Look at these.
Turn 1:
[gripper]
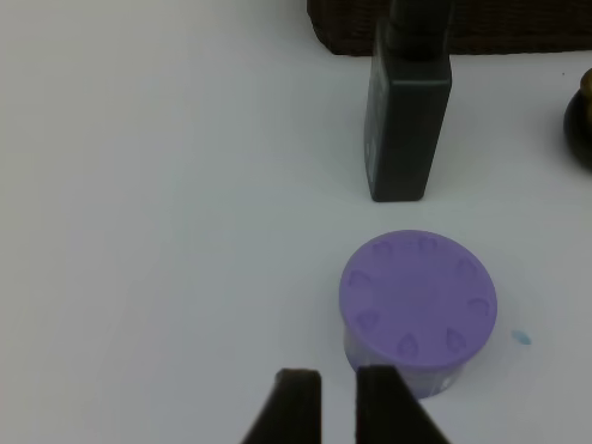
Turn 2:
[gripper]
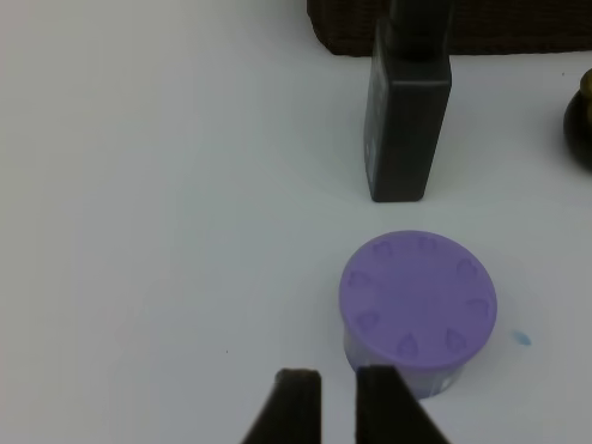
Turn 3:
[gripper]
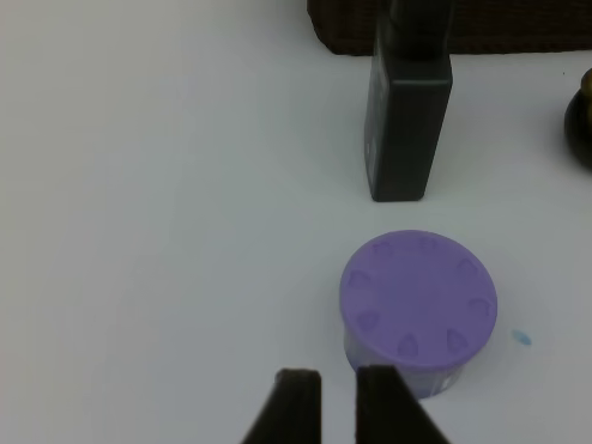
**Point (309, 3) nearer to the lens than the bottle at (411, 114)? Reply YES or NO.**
NO

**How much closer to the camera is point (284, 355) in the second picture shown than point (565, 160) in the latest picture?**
3.1 in

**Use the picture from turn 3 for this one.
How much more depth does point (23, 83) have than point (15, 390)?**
5.1 in

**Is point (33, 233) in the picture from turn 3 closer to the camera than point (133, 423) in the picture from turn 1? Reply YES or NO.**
NO

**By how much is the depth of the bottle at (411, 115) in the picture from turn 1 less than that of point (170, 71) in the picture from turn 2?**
5.3 in

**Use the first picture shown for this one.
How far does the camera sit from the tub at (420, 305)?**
13.7 in

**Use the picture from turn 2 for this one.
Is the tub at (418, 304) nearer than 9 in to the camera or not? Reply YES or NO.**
NO

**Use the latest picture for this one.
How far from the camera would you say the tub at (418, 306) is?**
13.6 in

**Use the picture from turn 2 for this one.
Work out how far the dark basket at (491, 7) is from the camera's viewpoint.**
18.8 in

